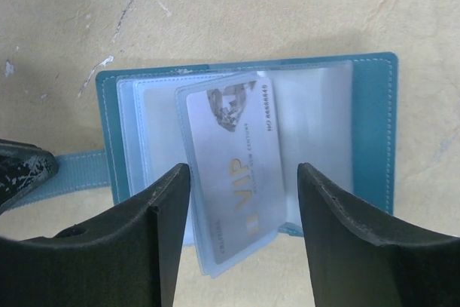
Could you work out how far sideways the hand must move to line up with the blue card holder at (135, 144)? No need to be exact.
Left by 6 centimeters

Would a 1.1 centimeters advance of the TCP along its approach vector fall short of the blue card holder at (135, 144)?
Yes

